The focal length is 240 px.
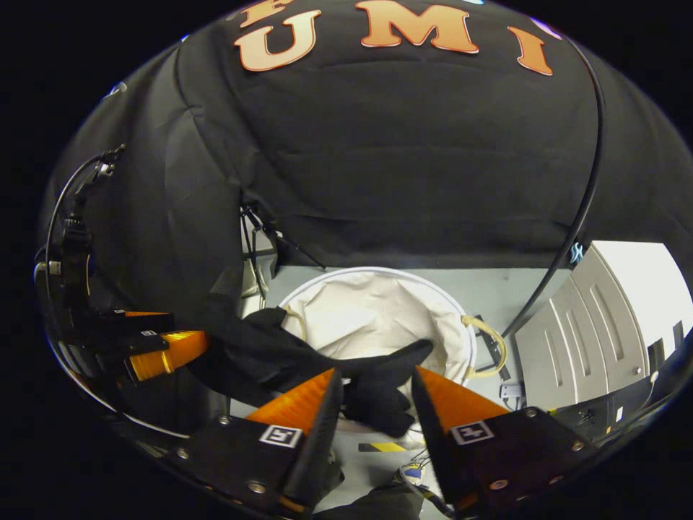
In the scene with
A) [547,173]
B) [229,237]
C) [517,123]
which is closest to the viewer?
[517,123]

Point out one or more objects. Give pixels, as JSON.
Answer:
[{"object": "white hamper", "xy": [375, 318]}]

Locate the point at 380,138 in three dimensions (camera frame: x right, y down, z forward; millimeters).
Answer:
(106, -476, 689)

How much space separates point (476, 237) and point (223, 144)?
1.192m

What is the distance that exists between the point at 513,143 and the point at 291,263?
124.7 cm

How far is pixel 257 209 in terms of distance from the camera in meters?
0.927

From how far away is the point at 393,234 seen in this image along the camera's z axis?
1.038m

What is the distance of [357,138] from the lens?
27.50 inches

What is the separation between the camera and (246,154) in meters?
0.738

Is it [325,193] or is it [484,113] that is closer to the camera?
[484,113]

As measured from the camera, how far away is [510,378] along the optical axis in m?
0.659

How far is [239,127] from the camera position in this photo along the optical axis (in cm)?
64.2

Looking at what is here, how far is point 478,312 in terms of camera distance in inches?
36.08

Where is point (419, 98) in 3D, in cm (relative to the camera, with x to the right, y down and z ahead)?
(21.3, -59.7, 54.7)

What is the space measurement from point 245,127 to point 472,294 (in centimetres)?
128.5

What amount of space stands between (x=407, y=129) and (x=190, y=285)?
3.710 ft

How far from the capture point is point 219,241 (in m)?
0.991

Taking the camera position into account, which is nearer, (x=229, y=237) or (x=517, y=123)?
(x=517, y=123)
